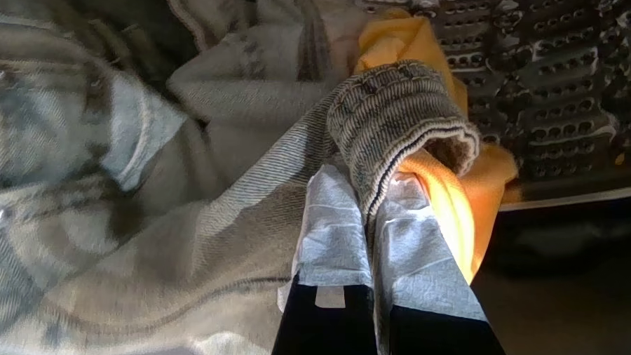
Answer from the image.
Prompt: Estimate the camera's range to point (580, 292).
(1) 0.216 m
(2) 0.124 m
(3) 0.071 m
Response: (1)

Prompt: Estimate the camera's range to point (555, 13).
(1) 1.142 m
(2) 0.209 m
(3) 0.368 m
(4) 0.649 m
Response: (3)

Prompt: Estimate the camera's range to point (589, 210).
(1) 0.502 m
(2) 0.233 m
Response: (2)

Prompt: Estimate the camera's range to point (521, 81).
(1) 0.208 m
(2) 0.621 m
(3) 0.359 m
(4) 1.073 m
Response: (3)

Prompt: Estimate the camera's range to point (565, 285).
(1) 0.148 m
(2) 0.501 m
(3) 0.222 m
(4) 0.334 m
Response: (3)

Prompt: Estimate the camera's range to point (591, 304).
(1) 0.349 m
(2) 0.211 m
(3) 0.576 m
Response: (2)

